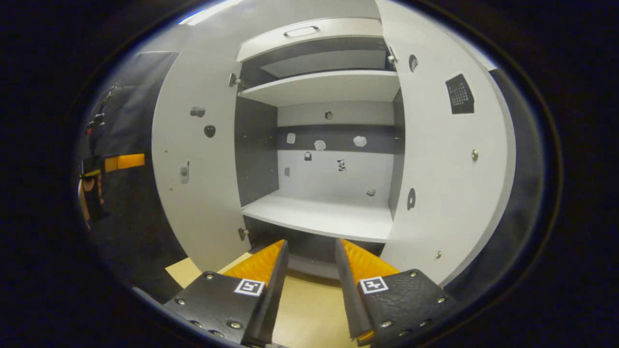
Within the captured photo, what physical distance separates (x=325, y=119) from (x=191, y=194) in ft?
1.58

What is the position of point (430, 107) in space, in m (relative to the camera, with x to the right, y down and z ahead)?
(0.160, -0.107, 0.139)

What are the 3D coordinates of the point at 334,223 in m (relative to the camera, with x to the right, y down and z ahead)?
(0.070, 0.146, 0.423)

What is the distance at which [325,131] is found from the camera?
1.678 feet

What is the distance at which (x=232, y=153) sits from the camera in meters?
0.40

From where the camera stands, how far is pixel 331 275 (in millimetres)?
413

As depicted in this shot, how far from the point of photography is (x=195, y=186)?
0.30m

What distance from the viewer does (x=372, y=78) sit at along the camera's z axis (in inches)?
9.95

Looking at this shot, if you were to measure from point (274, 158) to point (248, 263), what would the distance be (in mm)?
532

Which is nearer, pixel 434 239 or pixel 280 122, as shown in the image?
pixel 434 239

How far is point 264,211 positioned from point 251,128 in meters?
0.31

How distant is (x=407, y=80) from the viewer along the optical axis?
18.4 centimetres

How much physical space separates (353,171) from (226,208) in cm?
43.5

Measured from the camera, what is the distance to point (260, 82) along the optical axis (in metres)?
0.42

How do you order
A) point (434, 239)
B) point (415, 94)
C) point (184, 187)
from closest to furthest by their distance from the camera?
point (434, 239) < point (415, 94) < point (184, 187)

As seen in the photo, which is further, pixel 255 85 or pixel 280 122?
pixel 280 122

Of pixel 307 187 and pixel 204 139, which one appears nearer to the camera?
pixel 204 139

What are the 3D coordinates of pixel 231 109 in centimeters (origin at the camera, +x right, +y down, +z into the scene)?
(-22.0, -21.9, 35.5)

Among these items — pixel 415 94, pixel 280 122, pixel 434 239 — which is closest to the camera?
pixel 434 239

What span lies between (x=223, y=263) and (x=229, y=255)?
0.04 metres

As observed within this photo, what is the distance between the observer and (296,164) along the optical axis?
1.928ft

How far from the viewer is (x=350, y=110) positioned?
0.46 meters

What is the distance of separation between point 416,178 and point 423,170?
0.112ft
